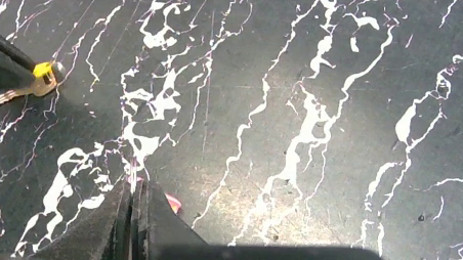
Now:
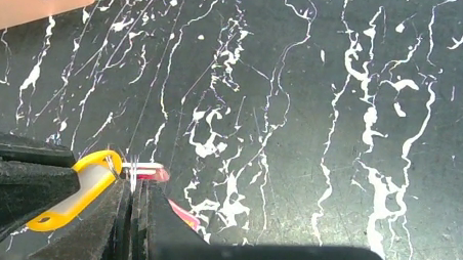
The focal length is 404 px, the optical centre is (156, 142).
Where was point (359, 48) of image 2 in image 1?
out of view
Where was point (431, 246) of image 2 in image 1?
[342, 176]
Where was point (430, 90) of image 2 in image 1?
[389, 33]
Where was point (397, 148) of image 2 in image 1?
[340, 81]
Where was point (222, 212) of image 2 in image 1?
[153, 104]
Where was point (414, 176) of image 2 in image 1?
[347, 110]
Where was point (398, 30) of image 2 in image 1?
out of view
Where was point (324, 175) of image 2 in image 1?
[262, 90]
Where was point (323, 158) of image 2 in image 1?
[266, 74]
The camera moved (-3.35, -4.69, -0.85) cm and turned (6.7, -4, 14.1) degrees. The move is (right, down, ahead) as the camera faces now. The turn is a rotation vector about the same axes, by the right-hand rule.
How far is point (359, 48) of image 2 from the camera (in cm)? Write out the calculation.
Same point in image 1: out of view, so can't triangulate
Depth ≈ 30.9 cm
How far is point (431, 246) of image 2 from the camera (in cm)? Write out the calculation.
Same point in image 1: (342, 176)
Lens distortion: small
With the camera's turn undone = (342, 176) rotated by (-6.7, 4, -14.1) degrees = (388, 173)
Disparity in y = 173 − 246 = -73 px
Pixels from centre = 173 − 142 = 31 px
Depth = (focal length × move down − pixels from centre × move ahead) / disparity = (404 × (-4.69) − 31 × (-0.85)) / (-73) = (-1894.76 − (-26.35)) / (-73) = -1868.41 / (-73) = 25.6 cm
